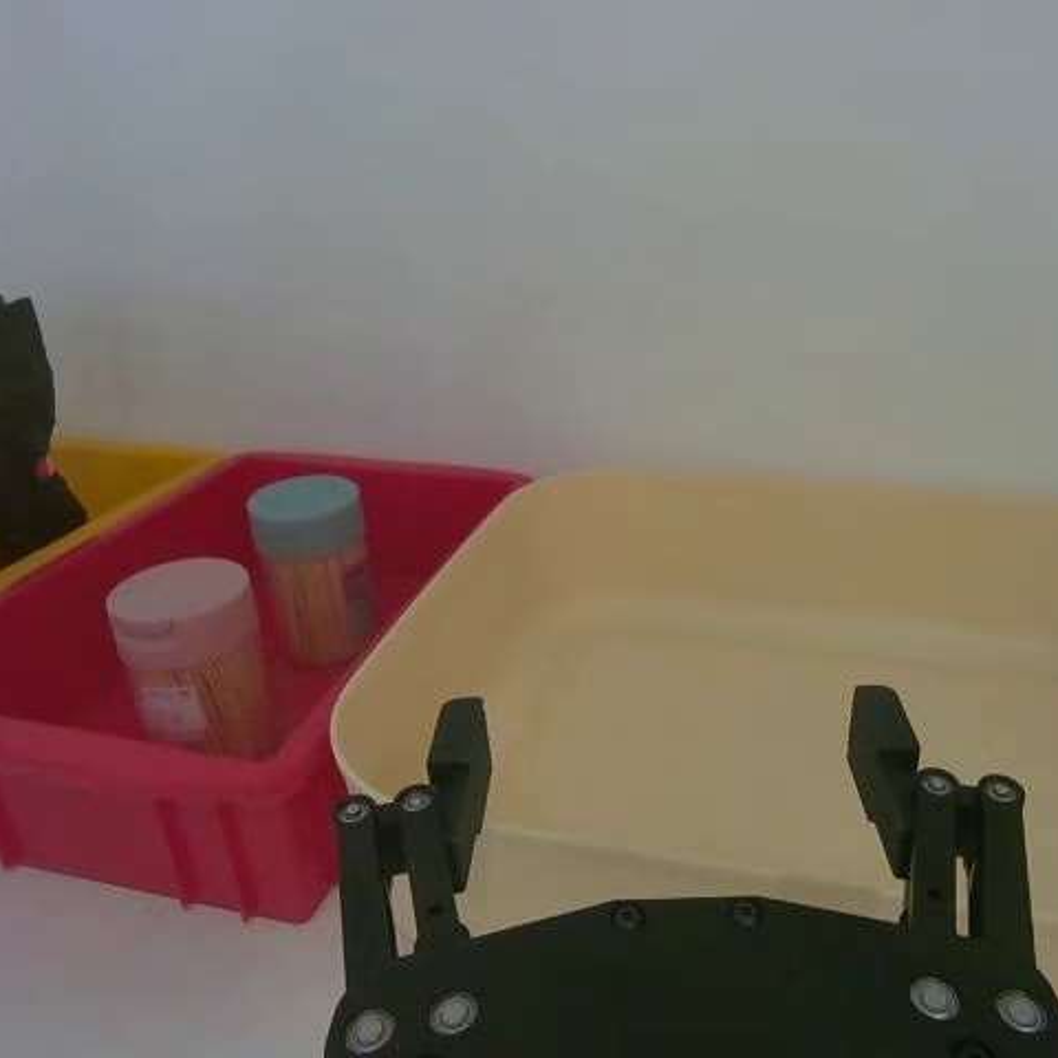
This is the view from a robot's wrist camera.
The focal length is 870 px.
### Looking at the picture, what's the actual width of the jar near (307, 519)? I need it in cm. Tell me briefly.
In reality, the jar near (307, 519) is 4.5 cm wide.

